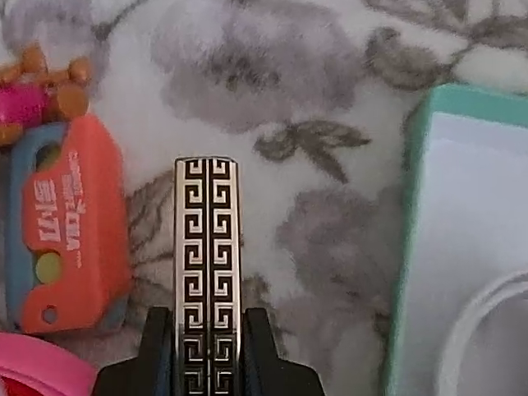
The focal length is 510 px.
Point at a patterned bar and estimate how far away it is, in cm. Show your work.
Location: (208, 269)
Endpoints: (176, 326), (241, 326)
Span in the image = 241 - 176 = 65 px
Actual span ~ 1.5 cm
Depth = focal length * actual span / span in the image = 510 * 1.5 / 65 = 11.8 cm
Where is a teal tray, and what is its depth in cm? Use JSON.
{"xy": [418, 186], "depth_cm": 13.1}
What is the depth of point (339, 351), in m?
0.148
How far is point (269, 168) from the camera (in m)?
0.173
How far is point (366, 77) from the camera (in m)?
0.174
